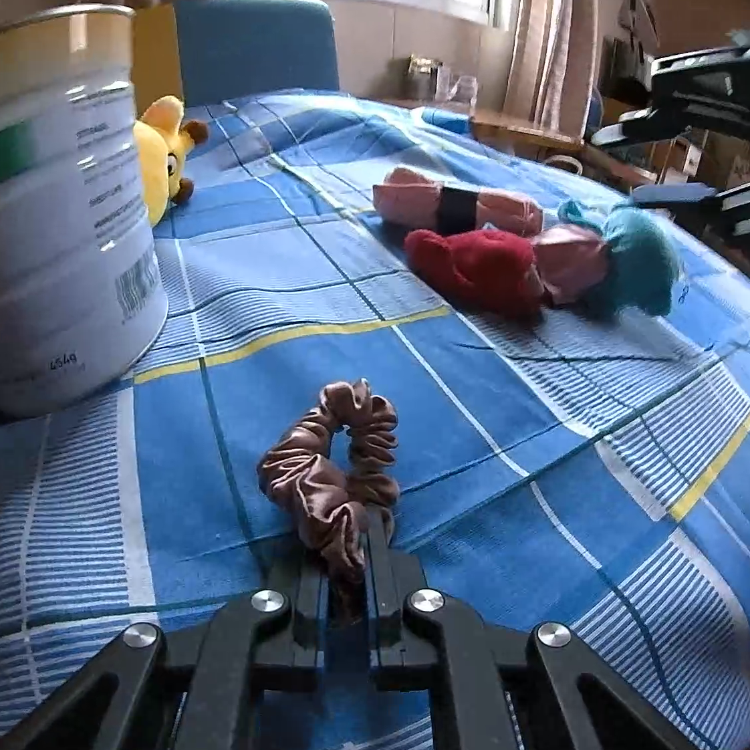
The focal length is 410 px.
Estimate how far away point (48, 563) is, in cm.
10.1
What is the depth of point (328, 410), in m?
0.123
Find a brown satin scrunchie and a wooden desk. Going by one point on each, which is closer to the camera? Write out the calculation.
Brown satin scrunchie: at (328, 462), depth ≈ 11.2 cm
Wooden desk: at (528, 131), depth ≈ 78.7 cm
Depths: 11.2 < 78.7
Closer to the camera: brown satin scrunchie
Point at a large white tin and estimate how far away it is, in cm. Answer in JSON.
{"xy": [30, 212], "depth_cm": 9.9}
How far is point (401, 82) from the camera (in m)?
1.025
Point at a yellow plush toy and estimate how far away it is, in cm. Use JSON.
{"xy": [161, 152], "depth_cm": 21.9}
